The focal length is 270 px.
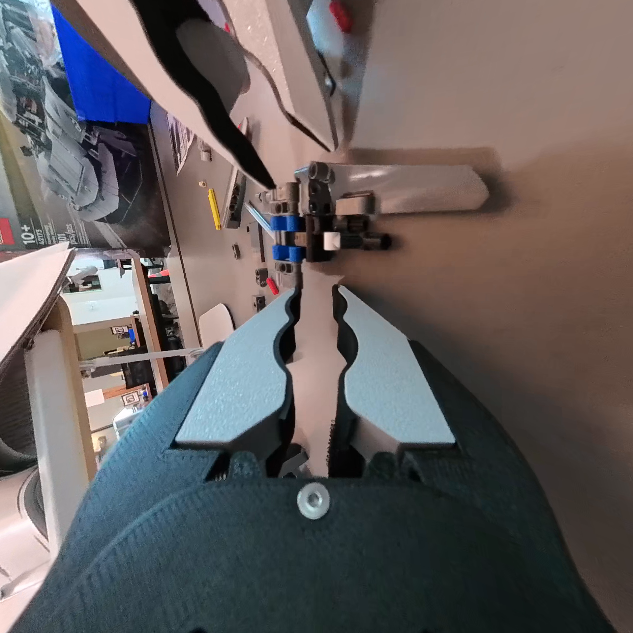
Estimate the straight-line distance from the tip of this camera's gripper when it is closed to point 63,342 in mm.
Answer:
285

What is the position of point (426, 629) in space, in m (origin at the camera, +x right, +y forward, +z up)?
(0.015, 0.036, -0.043)

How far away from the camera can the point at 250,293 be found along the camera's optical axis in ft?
0.845

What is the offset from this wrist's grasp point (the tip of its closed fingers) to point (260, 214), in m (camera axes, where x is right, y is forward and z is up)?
(-0.044, 0.060, 0.066)

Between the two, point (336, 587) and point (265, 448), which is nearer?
point (336, 587)

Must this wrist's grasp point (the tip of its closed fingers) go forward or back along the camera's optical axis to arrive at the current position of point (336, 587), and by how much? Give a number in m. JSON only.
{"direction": "back", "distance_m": 0.112}

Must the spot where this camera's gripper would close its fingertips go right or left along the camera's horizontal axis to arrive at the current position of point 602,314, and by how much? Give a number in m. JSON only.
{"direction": "right", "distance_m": 0.076}

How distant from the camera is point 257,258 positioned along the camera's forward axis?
22.4cm

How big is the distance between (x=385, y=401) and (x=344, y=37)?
6.16 inches

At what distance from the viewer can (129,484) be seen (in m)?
0.055

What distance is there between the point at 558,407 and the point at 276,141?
0.660 feet

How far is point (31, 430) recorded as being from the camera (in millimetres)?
244

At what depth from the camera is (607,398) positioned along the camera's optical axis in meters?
0.073

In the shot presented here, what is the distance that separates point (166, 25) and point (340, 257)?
0.123m

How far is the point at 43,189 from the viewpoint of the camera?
42.2cm

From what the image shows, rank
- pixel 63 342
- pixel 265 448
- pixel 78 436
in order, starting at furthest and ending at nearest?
pixel 63 342, pixel 78 436, pixel 265 448

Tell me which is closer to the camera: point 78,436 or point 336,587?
point 336,587

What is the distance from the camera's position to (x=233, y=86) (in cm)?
14.2

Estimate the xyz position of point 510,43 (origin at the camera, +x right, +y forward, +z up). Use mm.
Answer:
(55, 76, 78)

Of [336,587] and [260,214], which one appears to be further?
[260,214]

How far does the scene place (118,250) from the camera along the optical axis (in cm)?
48.9

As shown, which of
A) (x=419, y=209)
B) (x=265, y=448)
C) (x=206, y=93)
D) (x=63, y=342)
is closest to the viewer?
(x=265, y=448)

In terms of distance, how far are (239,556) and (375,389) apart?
48mm

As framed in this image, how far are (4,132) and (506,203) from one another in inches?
25.92

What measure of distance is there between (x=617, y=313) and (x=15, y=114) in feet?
2.304

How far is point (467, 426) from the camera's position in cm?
6.6

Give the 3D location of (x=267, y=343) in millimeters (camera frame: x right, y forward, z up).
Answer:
(-17, 93, -9)
